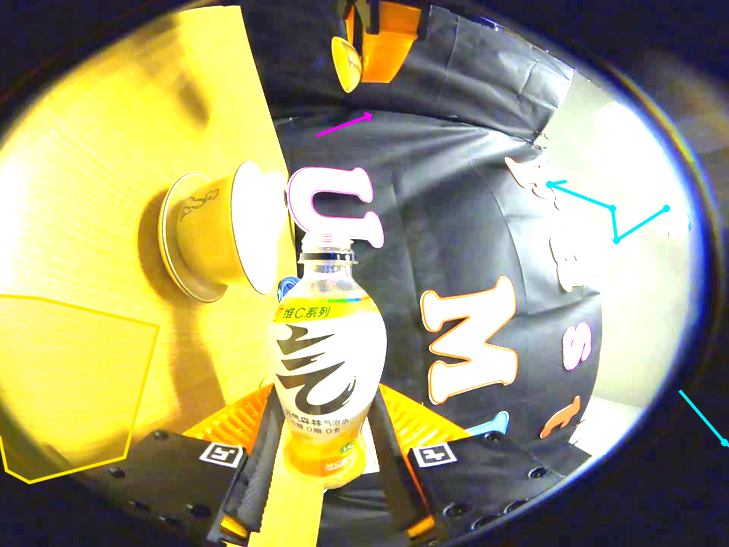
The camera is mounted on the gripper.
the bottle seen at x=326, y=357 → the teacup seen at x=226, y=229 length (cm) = 7.0
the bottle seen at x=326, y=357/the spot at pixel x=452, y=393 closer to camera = bottle seen at x=326, y=357
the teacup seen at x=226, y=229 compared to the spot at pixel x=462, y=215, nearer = teacup seen at x=226, y=229
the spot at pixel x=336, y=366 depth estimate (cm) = 9.6
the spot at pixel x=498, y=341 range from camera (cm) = 67.5
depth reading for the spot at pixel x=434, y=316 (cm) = 68.2
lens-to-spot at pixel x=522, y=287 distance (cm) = 73.0
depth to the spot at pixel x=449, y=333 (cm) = 66.6
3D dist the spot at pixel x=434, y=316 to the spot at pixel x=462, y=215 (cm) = 39.0
